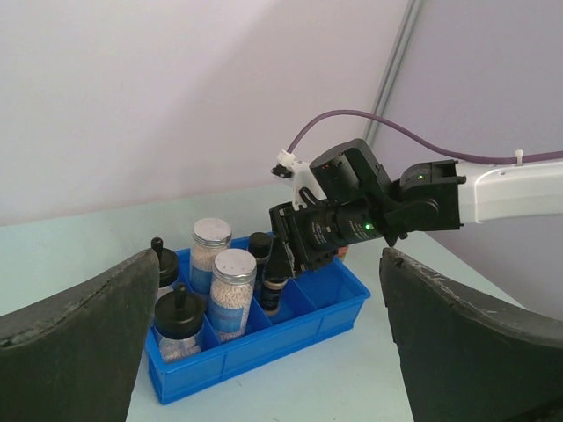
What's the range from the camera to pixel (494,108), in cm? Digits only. 84.4
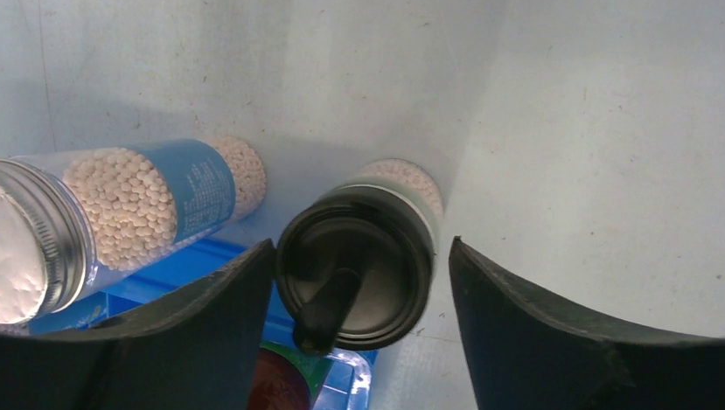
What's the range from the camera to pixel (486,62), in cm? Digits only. 20.9
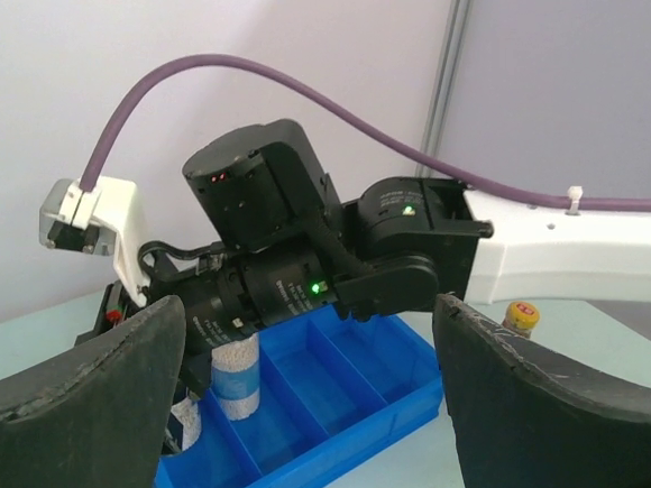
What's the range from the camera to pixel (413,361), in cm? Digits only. 62.7
